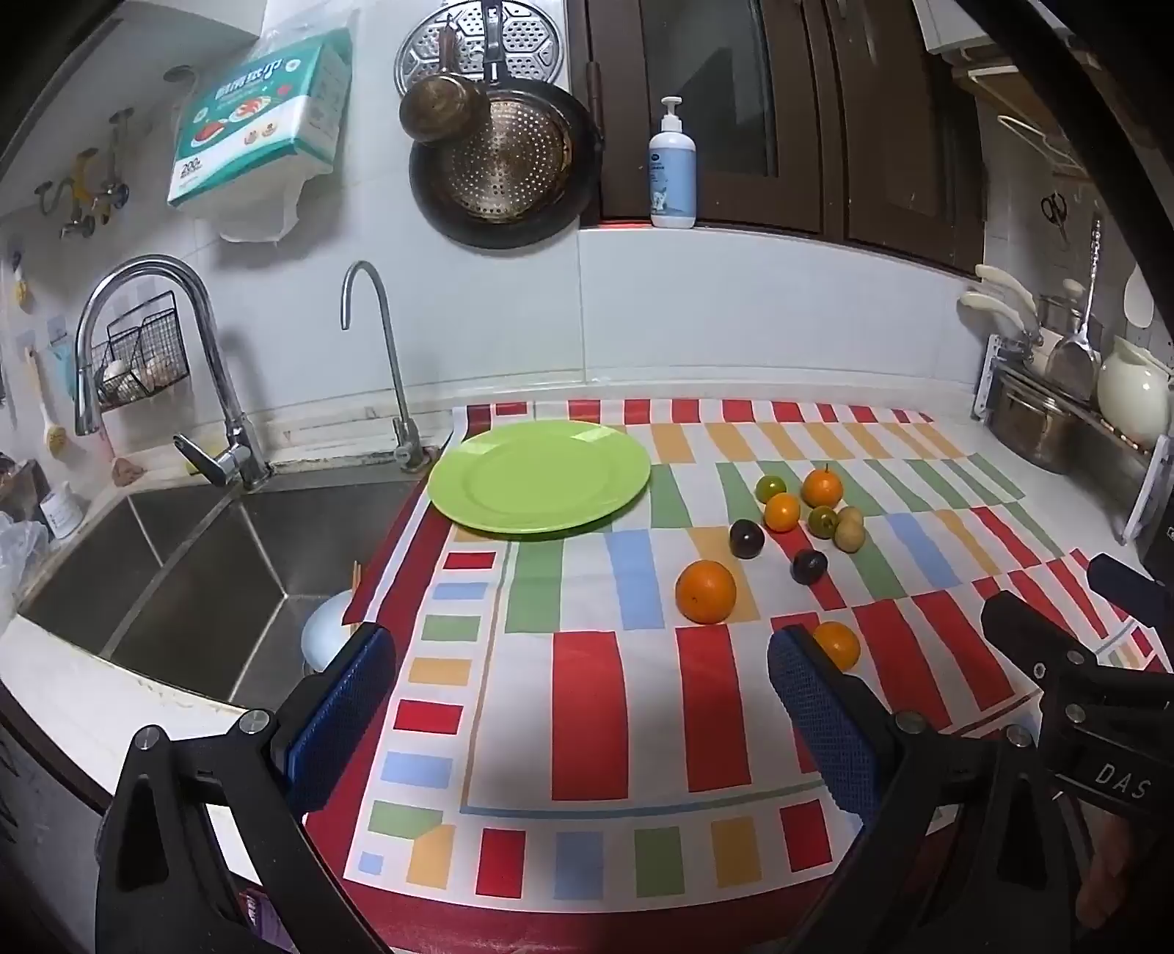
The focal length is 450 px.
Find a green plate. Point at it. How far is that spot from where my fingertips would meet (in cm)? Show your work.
Where the fingertips would meet: pixel (581, 616), depth ≈ 13.1 cm
Green plate: pixel (532, 475), depth ≈ 46.5 cm
Forward = object depth - fingertip depth = 46.5 - 13.1 = 33.4 cm
Right of the fingertips ≈ -5.1 cm
Down from the fingertips ≈ -5.9 cm
Straight-line distance = sqrt(forward^2 + right^2 + down^2) = sqrt(33.4^2 + (-5.1)^2 + (-5.9)^2) = 34.3 cm
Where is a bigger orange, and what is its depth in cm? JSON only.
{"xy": [706, 591], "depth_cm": 27.5}
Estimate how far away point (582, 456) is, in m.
0.49
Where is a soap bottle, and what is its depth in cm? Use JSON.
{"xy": [670, 150], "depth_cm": 42.9}
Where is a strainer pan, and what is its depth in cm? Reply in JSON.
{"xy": [511, 183], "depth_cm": 41.4}
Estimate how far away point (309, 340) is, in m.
0.54
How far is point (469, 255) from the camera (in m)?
0.50
